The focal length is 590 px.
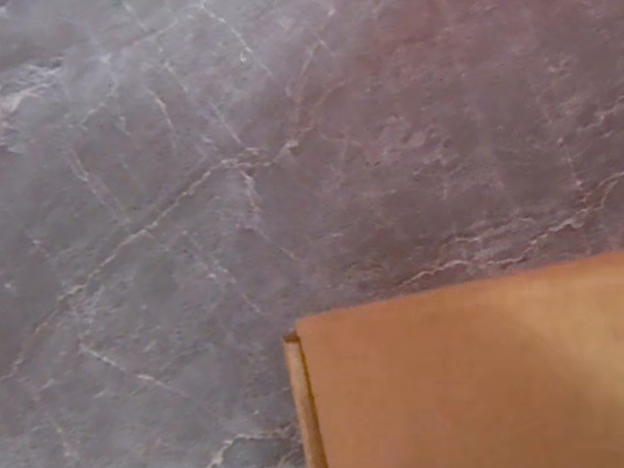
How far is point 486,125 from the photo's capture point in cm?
14.6

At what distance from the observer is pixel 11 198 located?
0.156m

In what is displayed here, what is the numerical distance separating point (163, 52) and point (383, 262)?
74 millimetres

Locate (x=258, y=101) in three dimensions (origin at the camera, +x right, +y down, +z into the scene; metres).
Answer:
(-0.012, -0.031, 0.152)

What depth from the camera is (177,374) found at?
0.486 feet

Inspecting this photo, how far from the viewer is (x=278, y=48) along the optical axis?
15.3 centimetres

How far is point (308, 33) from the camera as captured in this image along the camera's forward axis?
0.153 m

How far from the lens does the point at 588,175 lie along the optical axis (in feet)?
0.468

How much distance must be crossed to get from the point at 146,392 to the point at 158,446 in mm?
12

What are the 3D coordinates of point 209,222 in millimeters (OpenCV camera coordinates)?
(-24, -2, 151)

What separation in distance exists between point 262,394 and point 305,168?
0.174 ft

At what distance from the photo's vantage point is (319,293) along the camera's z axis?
0.481ft

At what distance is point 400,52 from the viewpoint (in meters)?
0.150

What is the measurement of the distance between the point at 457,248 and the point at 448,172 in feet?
0.058

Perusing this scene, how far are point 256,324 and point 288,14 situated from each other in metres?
0.073

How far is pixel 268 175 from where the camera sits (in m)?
0.150

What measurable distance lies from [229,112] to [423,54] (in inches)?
2.00

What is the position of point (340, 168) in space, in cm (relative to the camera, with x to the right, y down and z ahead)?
(0.8, -1.5, 14.9)
